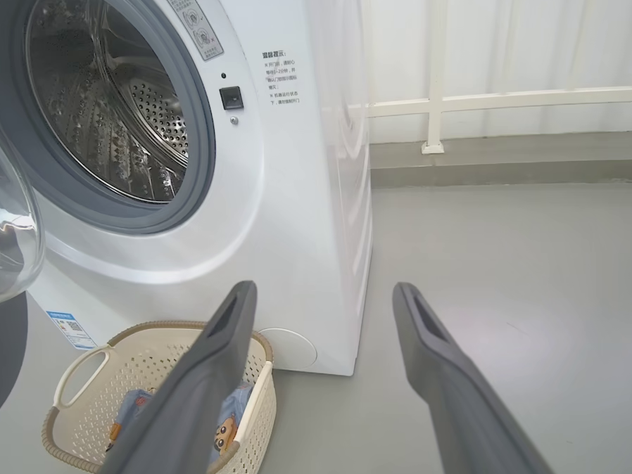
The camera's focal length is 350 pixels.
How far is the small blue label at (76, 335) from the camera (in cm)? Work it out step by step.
Actual span ≈ 10.5 cm
Edges: (56, 311), (88, 350)
Apparent span = sqrt((88 - 56)^2 + (350 - 311)^2) = 50 px
Distance = focal length * actual span / apparent span = 350 * 10.5 / 50 = 73.5 cm
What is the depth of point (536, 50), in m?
1.028
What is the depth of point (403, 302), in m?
0.097
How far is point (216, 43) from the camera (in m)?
0.332
